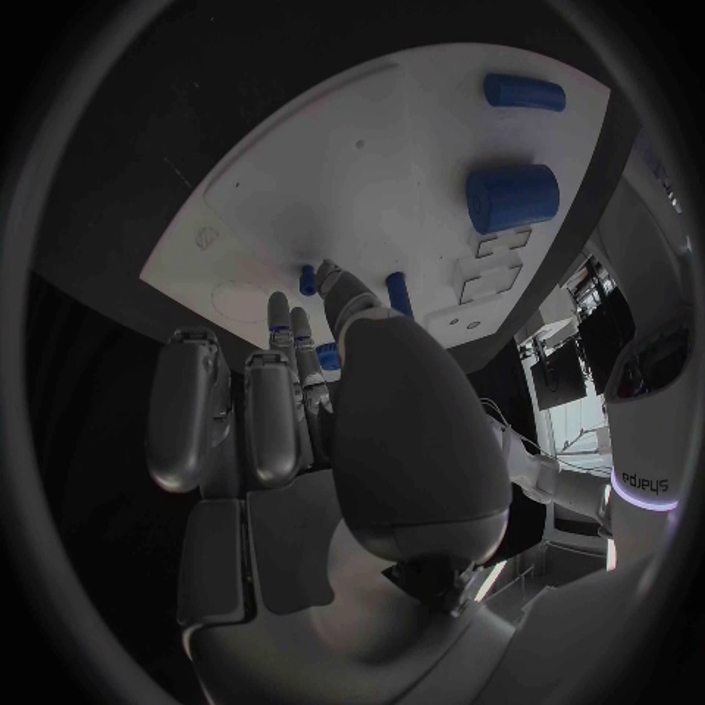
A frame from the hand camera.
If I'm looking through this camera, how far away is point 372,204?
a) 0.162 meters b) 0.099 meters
b) 0.099 meters
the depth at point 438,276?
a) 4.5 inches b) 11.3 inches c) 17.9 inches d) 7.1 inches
d) 7.1 inches
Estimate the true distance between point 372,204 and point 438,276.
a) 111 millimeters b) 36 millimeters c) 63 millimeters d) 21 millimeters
a) 111 millimeters
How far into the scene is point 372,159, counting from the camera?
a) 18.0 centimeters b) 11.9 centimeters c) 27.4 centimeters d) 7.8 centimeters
d) 7.8 centimeters
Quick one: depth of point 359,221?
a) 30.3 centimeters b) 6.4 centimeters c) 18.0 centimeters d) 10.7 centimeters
d) 10.7 centimeters
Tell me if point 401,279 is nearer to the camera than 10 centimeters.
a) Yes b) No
b) No
